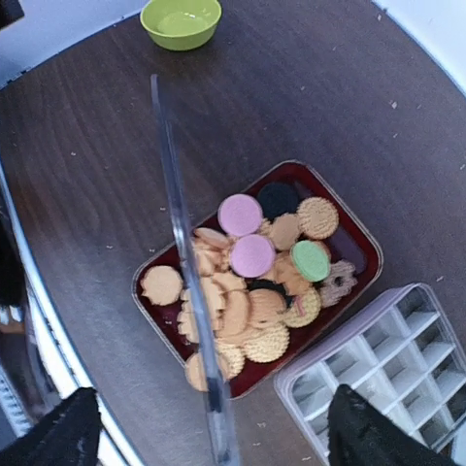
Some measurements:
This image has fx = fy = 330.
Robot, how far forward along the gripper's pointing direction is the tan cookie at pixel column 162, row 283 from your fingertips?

about 21.7 cm

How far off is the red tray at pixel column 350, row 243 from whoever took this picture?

about 34.7 cm

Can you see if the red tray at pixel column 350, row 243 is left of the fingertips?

nope

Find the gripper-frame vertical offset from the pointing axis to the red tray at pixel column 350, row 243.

6.5 cm down

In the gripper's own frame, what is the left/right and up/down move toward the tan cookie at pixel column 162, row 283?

4.8 cm to the left, 9.4 cm down

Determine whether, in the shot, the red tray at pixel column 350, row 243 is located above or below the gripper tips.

above

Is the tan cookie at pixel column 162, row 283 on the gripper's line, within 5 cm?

nope

